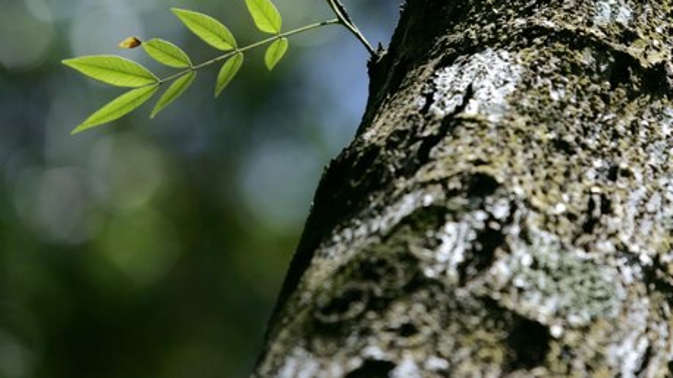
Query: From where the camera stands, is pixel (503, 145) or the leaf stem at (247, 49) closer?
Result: Pixel (503, 145).
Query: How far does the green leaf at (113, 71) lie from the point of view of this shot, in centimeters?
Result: Roughly 61.1 centimetres.
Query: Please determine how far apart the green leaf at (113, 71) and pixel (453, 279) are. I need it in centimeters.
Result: Roughly 23.4 centimetres.
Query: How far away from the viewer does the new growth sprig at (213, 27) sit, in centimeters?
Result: Roughly 63.0 centimetres.
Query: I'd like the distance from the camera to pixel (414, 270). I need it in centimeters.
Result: Roughly 44.2 centimetres.
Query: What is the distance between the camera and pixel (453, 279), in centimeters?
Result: Roughly 43.9 centimetres.
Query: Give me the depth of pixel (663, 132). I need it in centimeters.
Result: Roughly 48.1 centimetres.
